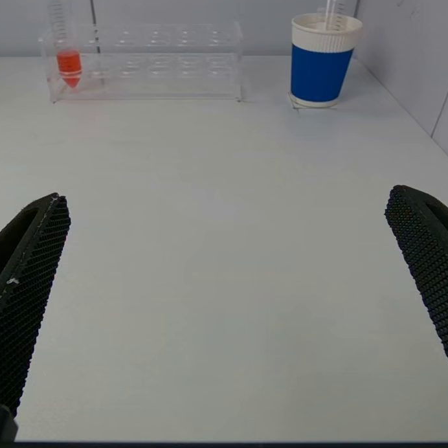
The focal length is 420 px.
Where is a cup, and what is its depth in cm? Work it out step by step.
Pixel: (323, 45)
Edge pixels: (325, 107), (326, 29)
Span in pixels = √((326 - 325)² + (107 - 29)²) = 78 px
Real span ≈ 8.8 cm
Depth = focal length × real span / span in pixels = 420 × 8.8 / 78 = 47.4 cm
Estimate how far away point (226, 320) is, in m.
0.264
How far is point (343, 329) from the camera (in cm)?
25.8
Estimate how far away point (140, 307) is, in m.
0.272
